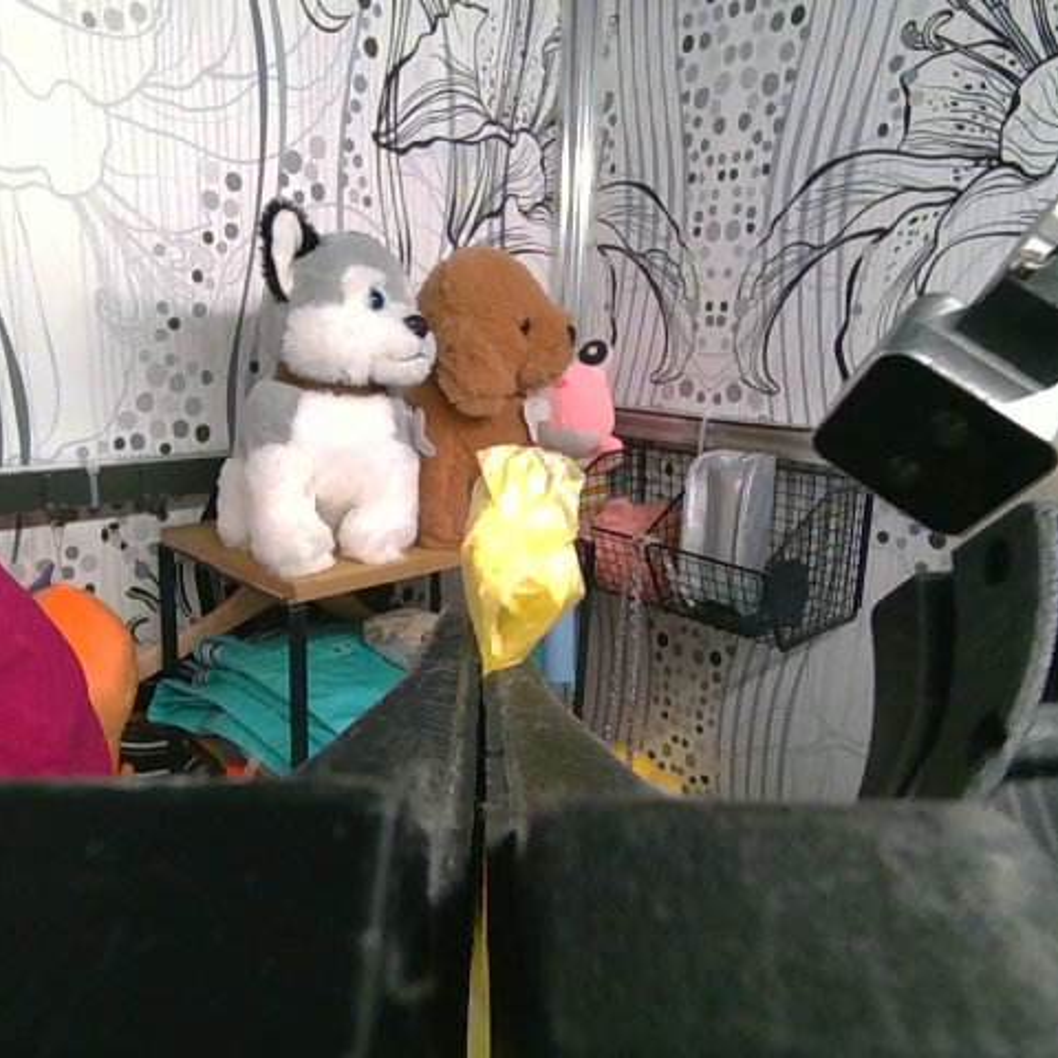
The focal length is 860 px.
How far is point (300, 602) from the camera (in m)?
0.547
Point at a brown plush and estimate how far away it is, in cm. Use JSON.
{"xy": [492, 355], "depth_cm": 61.7}
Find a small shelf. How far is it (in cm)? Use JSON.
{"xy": [311, 587], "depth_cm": 55.3}
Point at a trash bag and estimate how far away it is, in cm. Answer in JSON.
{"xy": [519, 554], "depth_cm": 12.7}
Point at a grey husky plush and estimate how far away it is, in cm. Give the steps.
Pixel: (327, 430)
Edges: (307, 576), (362, 234)
Size in pixels = √((362 − 307)² + (576 − 234)²) = 346 px
Real size ≈ 22.8 cm
Depth = focal length × real size ÷ size in pixels = 860 × 22.8 ÷ 346 = 56.7 cm
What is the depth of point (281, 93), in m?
0.699
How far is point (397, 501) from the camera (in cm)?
60.5
